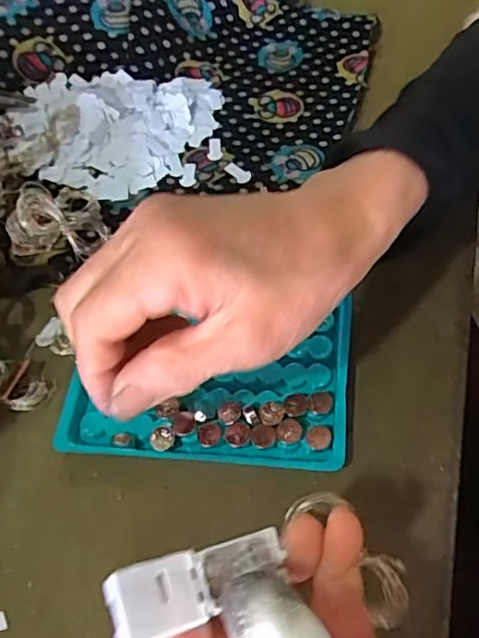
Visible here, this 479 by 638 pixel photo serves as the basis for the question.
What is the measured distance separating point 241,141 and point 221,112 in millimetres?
31

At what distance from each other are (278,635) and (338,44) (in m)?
0.379

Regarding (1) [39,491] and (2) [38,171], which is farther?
(2) [38,171]

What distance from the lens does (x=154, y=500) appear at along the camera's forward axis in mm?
267

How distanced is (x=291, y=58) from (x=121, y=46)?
0.112m

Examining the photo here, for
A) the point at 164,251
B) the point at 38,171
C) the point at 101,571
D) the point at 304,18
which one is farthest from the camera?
the point at 304,18

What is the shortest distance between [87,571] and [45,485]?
45mm

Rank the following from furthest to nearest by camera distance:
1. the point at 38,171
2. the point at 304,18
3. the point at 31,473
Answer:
the point at 304,18, the point at 38,171, the point at 31,473

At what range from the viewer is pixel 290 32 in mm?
422

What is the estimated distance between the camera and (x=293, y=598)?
0.539 ft

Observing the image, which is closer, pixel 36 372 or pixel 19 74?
pixel 36 372

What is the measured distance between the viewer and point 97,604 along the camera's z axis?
250 mm

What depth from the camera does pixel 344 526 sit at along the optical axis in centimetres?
18.4

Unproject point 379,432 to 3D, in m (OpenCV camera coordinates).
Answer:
(0.065, 0.053, 0.270)

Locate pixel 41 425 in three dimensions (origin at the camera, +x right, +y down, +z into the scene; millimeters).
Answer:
(-93, 51, 294)

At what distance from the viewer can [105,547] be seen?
263 millimetres

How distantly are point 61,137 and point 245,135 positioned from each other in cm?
11.4

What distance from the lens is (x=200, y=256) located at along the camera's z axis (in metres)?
0.198

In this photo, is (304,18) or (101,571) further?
(304,18)

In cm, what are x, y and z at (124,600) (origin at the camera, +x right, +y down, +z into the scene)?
(-2.9, 7.3, 15.8)

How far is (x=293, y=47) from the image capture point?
0.415m

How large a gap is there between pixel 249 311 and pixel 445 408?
122mm

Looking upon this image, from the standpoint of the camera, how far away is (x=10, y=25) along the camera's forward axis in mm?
394
